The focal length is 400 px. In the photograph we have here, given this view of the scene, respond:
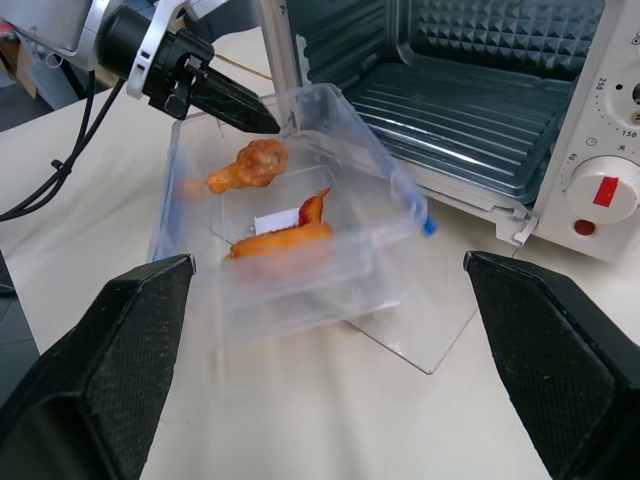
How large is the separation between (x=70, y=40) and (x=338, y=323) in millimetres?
260

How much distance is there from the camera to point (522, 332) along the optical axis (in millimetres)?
76

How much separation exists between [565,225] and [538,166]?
0.206 feet

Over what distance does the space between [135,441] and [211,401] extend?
8.06 inches

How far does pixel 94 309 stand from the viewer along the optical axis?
0.069m

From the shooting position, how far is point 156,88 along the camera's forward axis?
284 millimetres

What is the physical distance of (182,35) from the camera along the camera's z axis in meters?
0.275

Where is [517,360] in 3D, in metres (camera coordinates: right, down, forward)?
(0.040, 0.024, 0.078)

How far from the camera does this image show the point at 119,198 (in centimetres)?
42.3

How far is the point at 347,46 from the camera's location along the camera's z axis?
0.413 m

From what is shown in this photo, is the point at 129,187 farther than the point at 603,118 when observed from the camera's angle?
Yes

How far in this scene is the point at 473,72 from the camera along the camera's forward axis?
0.417 metres

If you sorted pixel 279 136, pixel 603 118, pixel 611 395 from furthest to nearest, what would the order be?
pixel 279 136 > pixel 603 118 > pixel 611 395

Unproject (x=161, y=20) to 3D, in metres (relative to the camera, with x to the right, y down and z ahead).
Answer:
(-0.102, -0.147, 0.262)

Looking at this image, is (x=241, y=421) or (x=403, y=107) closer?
(x=241, y=421)

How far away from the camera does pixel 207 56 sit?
0.929 feet

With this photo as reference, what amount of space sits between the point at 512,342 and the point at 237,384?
0.216 m

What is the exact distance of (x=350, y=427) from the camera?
0.762 feet

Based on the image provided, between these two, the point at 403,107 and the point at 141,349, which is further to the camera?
the point at 403,107

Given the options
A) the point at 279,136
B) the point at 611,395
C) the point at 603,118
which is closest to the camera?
the point at 611,395

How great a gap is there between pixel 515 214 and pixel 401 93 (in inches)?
8.24

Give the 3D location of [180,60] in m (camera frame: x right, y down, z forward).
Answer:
(-0.094, -0.127, 0.276)

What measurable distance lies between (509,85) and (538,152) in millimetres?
115
